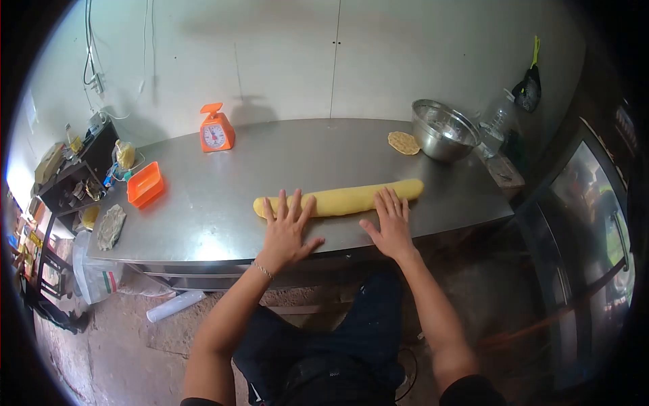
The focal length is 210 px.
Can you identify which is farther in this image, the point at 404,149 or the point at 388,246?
the point at 404,149

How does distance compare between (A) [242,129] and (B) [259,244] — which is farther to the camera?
(A) [242,129]

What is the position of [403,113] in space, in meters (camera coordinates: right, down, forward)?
(0.340, -0.388, 0.792)

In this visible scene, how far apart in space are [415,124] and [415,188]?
289mm

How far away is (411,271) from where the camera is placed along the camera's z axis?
1.441 feet

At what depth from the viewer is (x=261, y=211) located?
507 mm

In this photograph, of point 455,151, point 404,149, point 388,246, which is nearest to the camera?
point 388,246

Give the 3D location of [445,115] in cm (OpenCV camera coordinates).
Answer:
(54.7, -40.0, 76.9)

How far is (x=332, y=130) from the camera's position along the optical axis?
78.9 cm

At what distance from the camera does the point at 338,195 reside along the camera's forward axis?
532mm

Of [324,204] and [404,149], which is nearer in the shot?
[324,204]

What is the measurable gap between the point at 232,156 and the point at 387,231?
22.49 inches

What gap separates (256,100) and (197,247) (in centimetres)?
56.1

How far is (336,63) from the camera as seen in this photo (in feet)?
2.141

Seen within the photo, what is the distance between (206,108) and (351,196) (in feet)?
1.881

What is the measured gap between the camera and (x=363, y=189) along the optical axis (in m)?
0.550

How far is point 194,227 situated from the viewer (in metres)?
0.491

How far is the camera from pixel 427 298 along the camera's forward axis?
0.395m

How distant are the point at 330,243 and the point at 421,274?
0.768 ft

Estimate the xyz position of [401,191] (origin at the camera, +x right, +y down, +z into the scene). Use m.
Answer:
(0.216, -0.034, 0.558)

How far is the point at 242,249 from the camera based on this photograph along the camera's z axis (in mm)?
484

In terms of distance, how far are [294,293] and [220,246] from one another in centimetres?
76.5

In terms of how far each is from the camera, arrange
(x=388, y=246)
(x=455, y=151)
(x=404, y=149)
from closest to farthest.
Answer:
(x=388, y=246) → (x=455, y=151) → (x=404, y=149)
